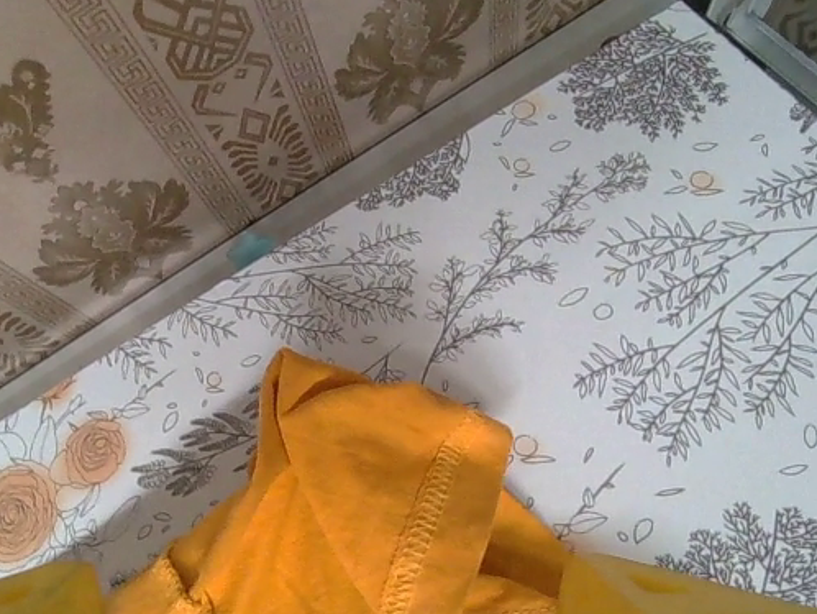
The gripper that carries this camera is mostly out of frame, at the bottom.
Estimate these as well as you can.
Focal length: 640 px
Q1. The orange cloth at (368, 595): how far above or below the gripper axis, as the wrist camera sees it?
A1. down by 6.5cm

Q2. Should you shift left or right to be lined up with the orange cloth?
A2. right

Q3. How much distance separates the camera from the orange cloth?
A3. 17.6cm

